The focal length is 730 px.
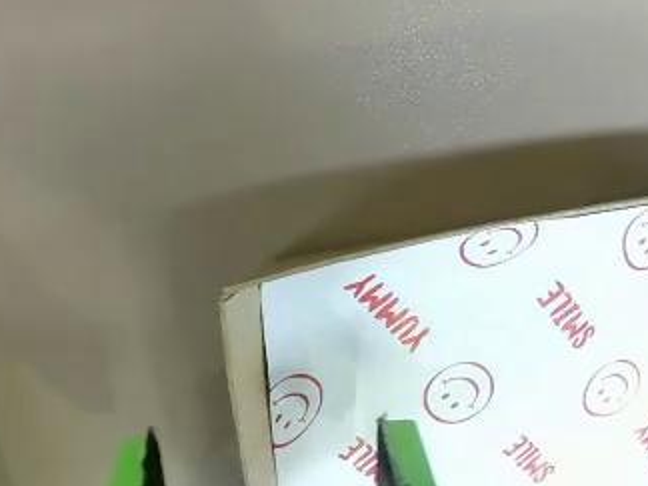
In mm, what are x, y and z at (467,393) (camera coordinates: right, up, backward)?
(35, -36, -169)

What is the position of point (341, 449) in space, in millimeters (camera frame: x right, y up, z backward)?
(5, -49, -169)

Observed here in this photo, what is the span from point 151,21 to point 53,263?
0.180 ft

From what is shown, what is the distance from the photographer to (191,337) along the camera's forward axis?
157mm

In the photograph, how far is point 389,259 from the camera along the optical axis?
14.8 centimetres

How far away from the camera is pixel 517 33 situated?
14.4 cm

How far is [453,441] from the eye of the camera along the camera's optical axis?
0.174 metres

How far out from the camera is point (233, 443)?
0.553 ft

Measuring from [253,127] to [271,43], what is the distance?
17 mm

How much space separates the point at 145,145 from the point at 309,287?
4.4 cm

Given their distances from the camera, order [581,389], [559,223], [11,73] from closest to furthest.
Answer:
[11,73] → [559,223] → [581,389]

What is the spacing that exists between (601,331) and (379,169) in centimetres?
7.0

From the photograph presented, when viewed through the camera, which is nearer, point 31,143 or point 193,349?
point 31,143

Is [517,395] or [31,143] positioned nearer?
[31,143]

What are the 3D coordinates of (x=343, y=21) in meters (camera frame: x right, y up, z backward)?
(0.004, 0.044, -0.138)

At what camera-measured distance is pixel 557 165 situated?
0.155 meters

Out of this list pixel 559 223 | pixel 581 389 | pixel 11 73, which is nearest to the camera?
pixel 11 73

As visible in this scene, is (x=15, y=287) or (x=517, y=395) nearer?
(x=15, y=287)

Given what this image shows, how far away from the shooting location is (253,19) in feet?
0.444

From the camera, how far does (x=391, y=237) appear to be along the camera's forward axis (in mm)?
156

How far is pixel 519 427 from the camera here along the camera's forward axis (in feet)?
0.577

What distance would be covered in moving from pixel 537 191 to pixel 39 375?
120 millimetres

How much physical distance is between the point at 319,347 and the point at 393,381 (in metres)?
0.021
